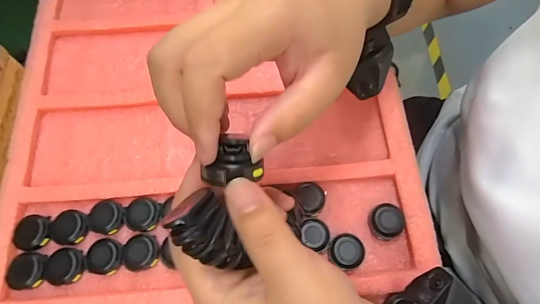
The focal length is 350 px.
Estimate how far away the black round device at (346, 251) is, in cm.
29.4
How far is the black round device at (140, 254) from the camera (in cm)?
29.7
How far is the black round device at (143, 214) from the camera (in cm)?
30.9
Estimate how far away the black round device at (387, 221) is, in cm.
30.1
